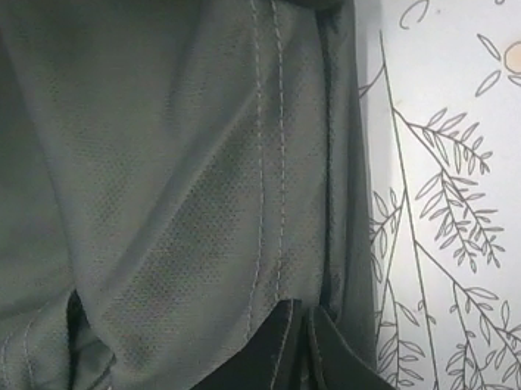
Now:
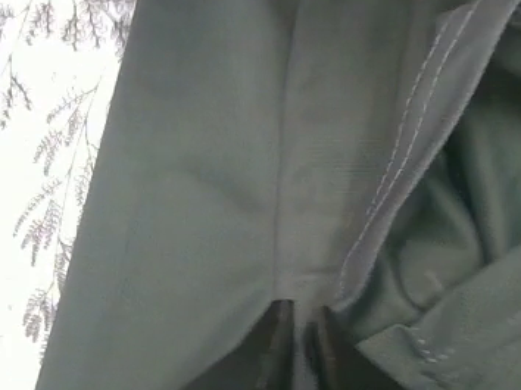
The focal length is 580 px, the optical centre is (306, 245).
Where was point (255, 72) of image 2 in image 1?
out of view
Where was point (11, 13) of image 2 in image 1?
out of view
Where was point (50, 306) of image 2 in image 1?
out of view
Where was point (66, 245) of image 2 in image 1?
out of view
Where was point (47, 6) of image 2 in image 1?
out of view
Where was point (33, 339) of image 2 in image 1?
out of view
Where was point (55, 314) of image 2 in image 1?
out of view
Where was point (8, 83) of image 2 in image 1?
out of view
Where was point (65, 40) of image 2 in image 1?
out of view
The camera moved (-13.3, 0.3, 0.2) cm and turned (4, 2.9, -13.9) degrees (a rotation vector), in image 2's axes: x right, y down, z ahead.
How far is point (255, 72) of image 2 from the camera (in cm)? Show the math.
Same point in image 1: out of view, so can't triangulate
Estimated depth ≈ 19.7 cm
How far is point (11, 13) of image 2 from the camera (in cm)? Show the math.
Same point in image 1: out of view, so can't triangulate
Estimated depth ≈ 22.3 cm
